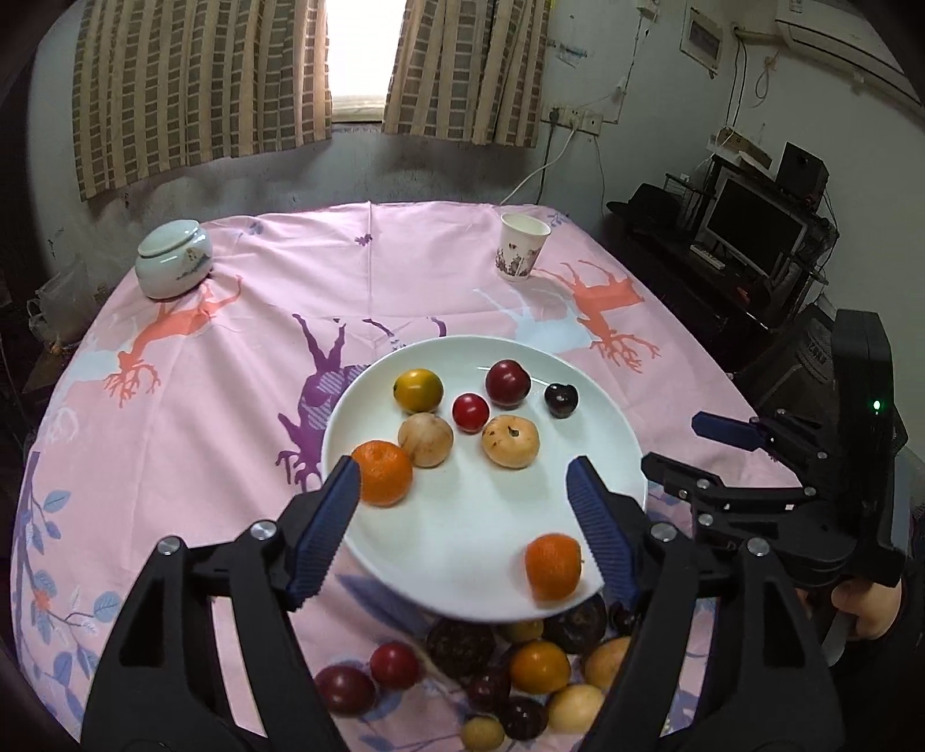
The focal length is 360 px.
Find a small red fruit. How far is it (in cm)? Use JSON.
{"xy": [470, 410], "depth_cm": 28.8}
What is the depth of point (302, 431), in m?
0.28
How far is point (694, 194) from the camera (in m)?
1.15
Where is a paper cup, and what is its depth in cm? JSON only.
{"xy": [525, 236], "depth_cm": 44.4}
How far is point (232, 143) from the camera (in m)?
0.65
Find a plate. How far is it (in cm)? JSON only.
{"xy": [448, 546], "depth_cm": 22.7}
